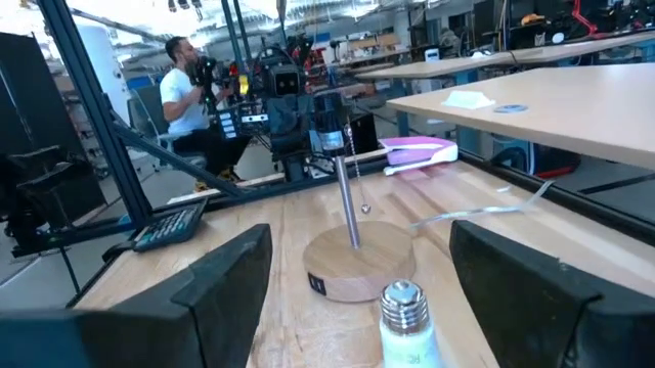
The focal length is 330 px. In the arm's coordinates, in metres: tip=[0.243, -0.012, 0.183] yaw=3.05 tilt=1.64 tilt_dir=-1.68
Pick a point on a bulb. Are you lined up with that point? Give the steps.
Bulb: at (408, 317)
Going straight down, the gripper lands: below the picture
Gap right in the picture ≈ 0.021 m
Gap up in the picture ≈ 0.061 m
Picture right, in the arm's axes = (cos(yaw), sin(yaw)) = (cos(3.05), sin(3.05)) = (-0.996, 0.091)
Picture up, in the arm's axes = (-sin(yaw), cos(yaw)) = (-0.091, -0.996)
Move = gap right * picture right + gap up * picture up = 0.021 * (-0.996, 0.091) + 0.061 * (-0.091, -0.996) = (-0.026, -0.059) m
Goal = tip + move = (0.243, -0.012) + (-0.026, -0.059) = (0.217, -0.071) m
Distance to move = sqrt((-0.026)^2 + (-0.059)^2) = 0.064 m
Lined up (within 0.02 m)? 0.064 >= 0.02, so no
